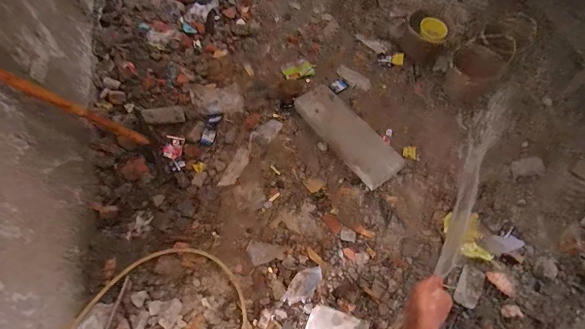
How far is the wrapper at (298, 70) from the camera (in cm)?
186.3
